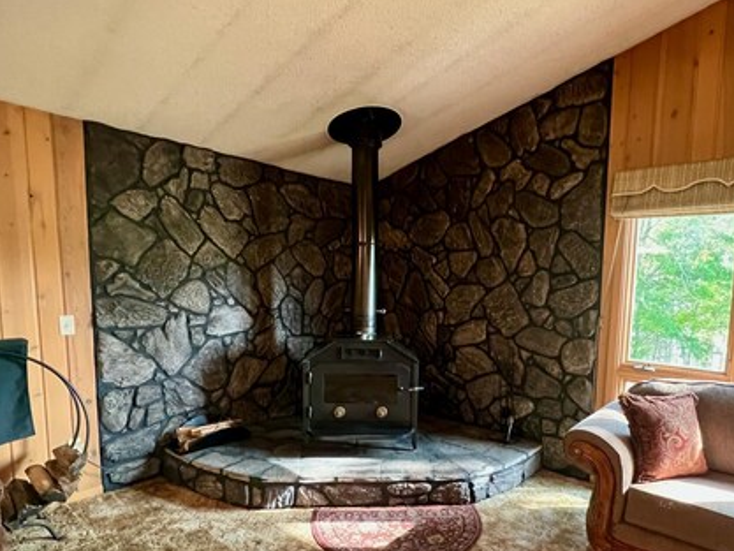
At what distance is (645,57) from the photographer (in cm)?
304

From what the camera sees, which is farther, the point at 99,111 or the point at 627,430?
the point at 99,111

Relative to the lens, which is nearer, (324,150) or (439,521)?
(439,521)

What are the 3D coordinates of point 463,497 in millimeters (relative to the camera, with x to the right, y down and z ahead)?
(594, 1353, 2760)

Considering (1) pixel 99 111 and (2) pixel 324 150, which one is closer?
(1) pixel 99 111

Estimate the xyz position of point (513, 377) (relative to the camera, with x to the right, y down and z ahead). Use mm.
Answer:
(1133, 793, 3556)

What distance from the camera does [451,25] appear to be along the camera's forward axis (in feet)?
8.40

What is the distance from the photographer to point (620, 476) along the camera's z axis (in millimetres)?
2020

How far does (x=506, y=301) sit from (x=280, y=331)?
1820 mm

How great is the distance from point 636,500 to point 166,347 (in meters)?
2.93

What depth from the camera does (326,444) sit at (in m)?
3.32

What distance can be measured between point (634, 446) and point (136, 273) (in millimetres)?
3029

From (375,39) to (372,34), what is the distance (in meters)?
0.04

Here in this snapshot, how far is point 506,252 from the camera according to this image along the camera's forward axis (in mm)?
3634

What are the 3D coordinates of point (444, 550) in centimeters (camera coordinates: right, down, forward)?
(40, 140, 228)

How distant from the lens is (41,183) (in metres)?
2.91

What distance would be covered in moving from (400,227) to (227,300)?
1.61 m

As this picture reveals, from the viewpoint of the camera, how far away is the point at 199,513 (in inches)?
109

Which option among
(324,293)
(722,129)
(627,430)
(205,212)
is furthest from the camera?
(324,293)

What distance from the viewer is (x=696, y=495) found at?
188cm

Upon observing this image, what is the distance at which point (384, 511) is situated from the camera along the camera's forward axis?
8.90ft

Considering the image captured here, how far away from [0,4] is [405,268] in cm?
296

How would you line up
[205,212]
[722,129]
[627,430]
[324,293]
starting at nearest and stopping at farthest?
[627,430] → [722,129] → [205,212] → [324,293]
